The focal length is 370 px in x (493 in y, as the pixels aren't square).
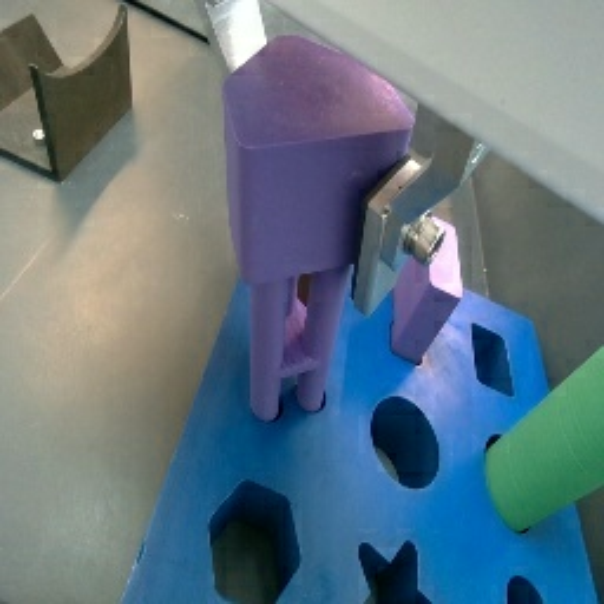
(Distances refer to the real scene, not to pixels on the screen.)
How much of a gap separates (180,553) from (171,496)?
0.019 meters

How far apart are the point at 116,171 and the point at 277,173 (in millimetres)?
279

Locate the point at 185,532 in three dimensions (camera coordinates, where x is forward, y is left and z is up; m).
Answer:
(0.163, 0.049, -0.077)

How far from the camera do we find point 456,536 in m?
0.193

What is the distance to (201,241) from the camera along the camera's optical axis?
0.321m

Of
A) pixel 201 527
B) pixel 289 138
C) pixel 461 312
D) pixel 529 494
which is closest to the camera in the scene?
pixel 289 138

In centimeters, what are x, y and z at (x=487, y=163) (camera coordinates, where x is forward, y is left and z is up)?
(49.1, -25.8, 13.9)

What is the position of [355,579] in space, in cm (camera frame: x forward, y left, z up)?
(17.1, -2.8, -9.7)

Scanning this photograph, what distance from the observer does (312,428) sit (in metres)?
0.203

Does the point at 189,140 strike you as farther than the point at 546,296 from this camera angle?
Yes

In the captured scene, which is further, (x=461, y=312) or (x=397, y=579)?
(x=461, y=312)

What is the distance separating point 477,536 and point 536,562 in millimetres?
34

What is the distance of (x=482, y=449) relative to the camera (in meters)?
0.225

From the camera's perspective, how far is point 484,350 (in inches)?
11.54

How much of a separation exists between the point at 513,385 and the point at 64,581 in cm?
28.7

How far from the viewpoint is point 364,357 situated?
0.780ft

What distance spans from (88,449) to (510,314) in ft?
1.033

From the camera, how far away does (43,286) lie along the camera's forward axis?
26.1cm

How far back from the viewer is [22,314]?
0.808 ft

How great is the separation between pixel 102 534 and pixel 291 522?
104mm

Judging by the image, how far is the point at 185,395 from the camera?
0.248 meters

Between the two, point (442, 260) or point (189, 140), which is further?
point (189, 140)

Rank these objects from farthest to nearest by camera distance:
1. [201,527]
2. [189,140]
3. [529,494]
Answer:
1. [189,140]
2. [529,494]
3. [201,527]
